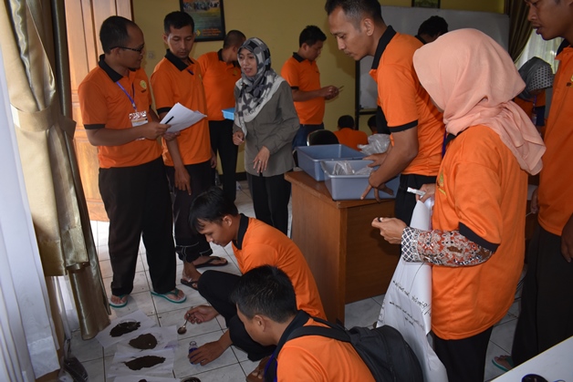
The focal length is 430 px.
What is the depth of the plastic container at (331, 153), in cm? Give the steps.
Opposite edges: (297, 159), (365, 155)
Physical span ≈ 43.1 cm
Span in the image = √((365 - 297)² + (159 - 155)²) = 68 px
Depth = focal length · physical span / span in the image = 430 · 43.1 / 68 = 272.5 cm
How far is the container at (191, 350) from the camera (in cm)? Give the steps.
Opposite edges: (193, 340), (192, 363)
Physical span ≈ 11.3 cm
Span in the image = √((193 - 192)² + (363 - 340)²) = 23 px
Depth = focal length · physical span / span in the image = 430 · 11.3 / 23 = 211.3 cm
